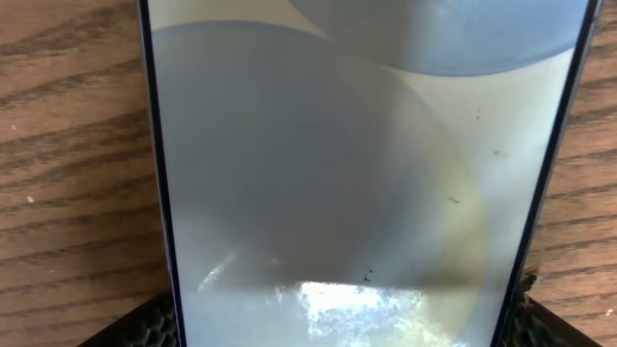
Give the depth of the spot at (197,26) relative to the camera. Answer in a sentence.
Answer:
Relative to the camera, the spot at (197,26) sits at a depth of 6.4 cm.
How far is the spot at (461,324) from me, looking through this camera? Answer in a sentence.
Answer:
In camera coordinates, the spot at (461,324) has a depth of 8.4 cm.
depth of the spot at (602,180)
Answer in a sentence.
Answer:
The camera sees the spot at (602,180) at a depth of 8.1 cm.
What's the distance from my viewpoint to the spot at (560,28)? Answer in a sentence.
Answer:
The image puts the spot at (560,28) at a depth of 6.0 cm.
